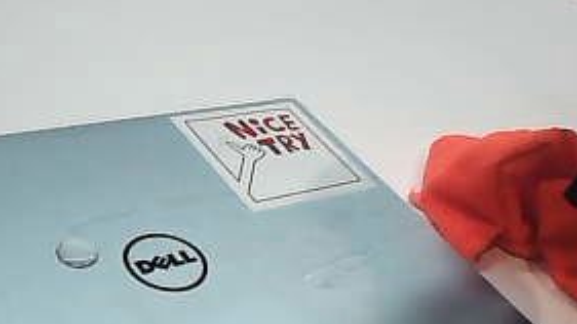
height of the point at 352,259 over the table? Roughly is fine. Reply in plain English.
It's 20 mm up.

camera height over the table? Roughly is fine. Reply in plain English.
The camera is at 309 mm.

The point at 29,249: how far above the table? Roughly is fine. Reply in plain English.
It's 19 mm up.

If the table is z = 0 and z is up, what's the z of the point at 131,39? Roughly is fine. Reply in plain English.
Its height is 0 mm.

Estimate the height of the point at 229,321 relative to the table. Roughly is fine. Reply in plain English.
It's 20 mm up.

